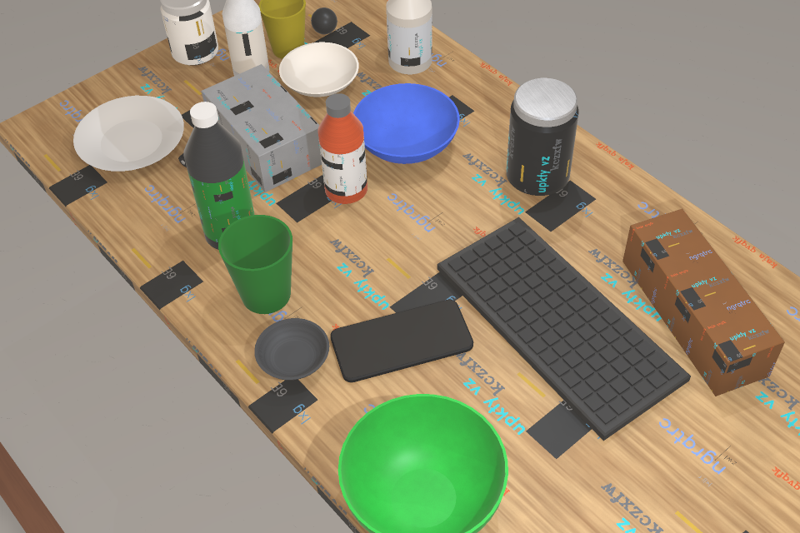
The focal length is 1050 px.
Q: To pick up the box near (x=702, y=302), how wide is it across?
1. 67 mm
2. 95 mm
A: 2.
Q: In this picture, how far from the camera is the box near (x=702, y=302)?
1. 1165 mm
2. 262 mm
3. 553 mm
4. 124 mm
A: 1.
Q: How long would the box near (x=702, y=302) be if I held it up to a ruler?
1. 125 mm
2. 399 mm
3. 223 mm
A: 3.
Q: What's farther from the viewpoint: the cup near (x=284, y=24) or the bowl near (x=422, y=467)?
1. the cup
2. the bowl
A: 1.
